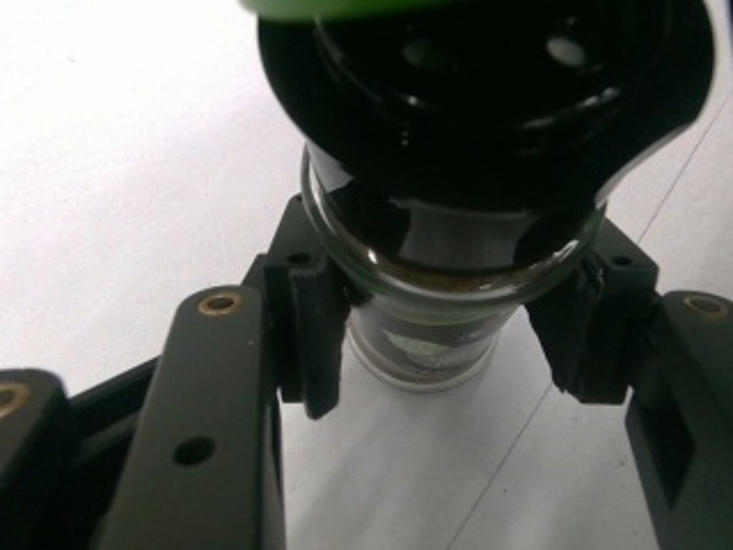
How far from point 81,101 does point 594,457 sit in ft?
0.638

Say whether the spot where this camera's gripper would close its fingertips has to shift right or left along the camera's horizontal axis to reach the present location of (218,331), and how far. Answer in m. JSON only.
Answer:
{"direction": "left", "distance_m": 0.027}

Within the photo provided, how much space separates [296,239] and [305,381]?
0.019 metres

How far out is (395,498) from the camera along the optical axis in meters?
0.123

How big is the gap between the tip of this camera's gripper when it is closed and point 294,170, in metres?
0.071

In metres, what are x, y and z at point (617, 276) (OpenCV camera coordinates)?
(0.030, 0.000, 0.058)

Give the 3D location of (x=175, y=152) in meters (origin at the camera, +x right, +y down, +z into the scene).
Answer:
(-0.062, -0.040, 0.166)

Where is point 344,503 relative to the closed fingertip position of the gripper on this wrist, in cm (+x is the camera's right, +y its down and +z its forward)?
(-1.8, 6.1, 1.6)

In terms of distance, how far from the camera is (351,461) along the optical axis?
12.7cm

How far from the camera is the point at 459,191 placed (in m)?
0.036

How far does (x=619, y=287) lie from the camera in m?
0.058

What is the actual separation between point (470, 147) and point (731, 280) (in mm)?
146

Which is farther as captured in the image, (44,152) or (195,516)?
(44,152)

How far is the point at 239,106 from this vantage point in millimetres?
172

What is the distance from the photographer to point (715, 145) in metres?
0.158

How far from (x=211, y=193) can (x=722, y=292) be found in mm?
158

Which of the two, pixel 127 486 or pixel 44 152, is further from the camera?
pixel 44 152

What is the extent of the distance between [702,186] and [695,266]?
0.098 feet

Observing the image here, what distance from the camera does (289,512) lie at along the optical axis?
12.3 cm

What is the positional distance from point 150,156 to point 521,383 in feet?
0.442

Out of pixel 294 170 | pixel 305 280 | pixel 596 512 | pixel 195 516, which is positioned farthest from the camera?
pixel 294 170

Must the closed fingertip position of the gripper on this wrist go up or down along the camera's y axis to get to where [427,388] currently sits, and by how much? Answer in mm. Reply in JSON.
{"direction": "down", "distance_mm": 34}

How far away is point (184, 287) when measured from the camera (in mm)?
148

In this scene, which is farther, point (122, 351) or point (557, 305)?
point (122, 351)

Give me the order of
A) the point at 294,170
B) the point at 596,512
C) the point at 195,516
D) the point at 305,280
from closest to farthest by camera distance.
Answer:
the point at 195,516 < the point at 305,280 < the point at 596,512 < the point at 294,170

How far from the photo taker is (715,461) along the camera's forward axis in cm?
3.6

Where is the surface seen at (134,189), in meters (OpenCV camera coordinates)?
(-0.072, -0.027, 0.161)
